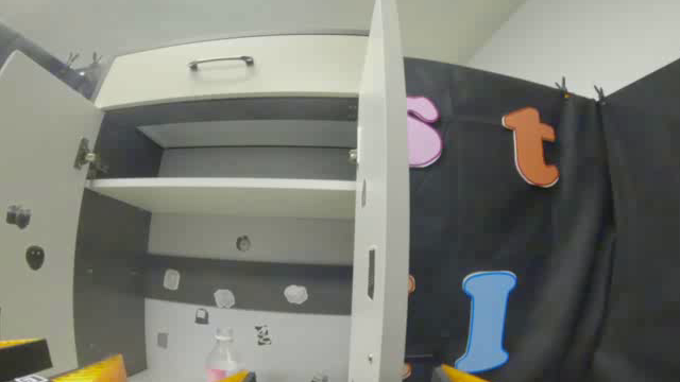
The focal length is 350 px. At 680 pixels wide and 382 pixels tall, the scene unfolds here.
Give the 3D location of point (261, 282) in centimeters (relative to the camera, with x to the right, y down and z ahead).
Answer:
(-17.2, 22.6, 70.6)

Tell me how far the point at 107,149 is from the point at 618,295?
1200 millimetres

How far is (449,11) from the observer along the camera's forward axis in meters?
1.863

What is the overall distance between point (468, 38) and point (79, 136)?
242.3cm

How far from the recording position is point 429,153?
2.695 ft

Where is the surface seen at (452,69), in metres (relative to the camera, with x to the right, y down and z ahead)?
(0.340, -0.434, 0.954)

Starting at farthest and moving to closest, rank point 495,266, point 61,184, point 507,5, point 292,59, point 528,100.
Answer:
point 507,5 → point 528,100 → point 495,266 → point 292,59 → point 61,184

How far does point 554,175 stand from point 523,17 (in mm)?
1546

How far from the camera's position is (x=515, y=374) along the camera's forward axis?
61.7cm

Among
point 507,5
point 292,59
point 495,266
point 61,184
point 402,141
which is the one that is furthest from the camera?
point 507,5

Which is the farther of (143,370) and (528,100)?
(528,100)

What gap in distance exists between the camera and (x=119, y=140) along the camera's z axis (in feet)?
1.870

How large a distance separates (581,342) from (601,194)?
17.67 inches

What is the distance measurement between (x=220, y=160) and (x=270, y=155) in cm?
12.0

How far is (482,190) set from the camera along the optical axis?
2.558 feet

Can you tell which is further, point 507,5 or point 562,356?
point 507,5

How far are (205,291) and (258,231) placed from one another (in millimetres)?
198

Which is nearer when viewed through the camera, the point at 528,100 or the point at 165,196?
the point at 165,196

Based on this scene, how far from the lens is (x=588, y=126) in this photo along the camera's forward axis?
0.842 meters

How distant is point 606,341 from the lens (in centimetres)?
58.2

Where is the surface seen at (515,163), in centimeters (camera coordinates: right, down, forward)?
(45.8, -9.2, 80.8)

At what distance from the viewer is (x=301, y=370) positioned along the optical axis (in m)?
0.645

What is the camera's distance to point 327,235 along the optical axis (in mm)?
740
